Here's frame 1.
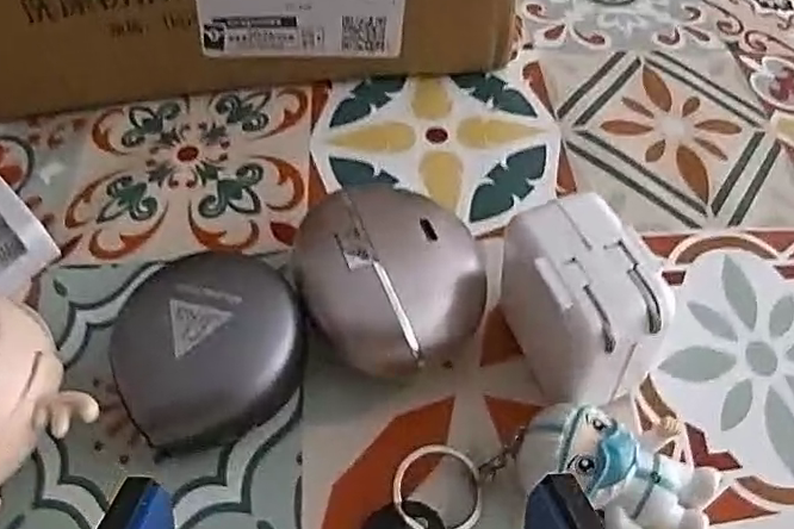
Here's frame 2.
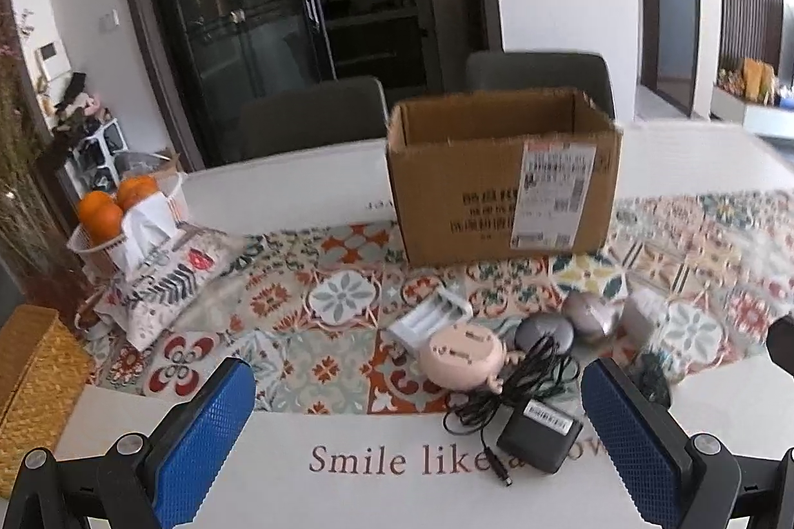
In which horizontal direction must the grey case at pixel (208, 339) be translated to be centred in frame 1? right
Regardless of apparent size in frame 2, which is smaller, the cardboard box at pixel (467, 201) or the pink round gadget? pink round gadget
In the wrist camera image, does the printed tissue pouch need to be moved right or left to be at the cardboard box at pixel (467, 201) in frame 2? right
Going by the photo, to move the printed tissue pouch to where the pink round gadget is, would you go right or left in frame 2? right
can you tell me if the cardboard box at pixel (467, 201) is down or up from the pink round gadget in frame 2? up
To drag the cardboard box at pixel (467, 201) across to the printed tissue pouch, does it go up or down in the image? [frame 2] down
